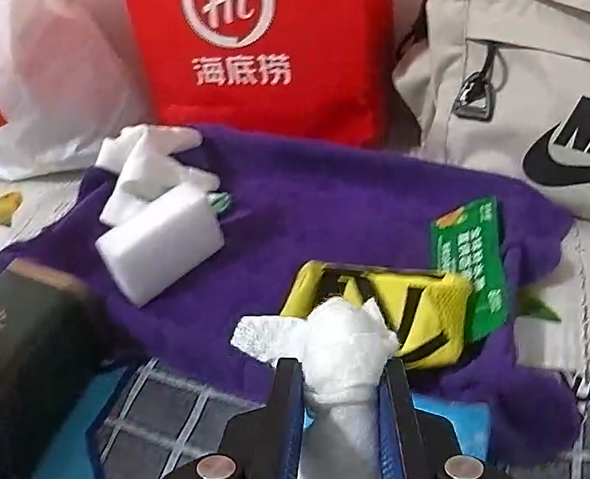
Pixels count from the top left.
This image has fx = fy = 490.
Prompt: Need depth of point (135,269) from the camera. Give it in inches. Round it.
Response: The camera is 12 inches from point (135,269).

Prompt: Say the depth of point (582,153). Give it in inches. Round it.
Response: The camera is 12 inches from point (582,153).

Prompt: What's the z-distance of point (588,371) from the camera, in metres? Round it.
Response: Estimated at 0.25 metres.

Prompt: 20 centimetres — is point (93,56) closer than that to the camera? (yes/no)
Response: no

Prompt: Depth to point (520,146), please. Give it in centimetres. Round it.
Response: Point (520,146) sits about 33 centimetres away.

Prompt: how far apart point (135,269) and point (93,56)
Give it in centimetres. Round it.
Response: I get 26 centimetres.

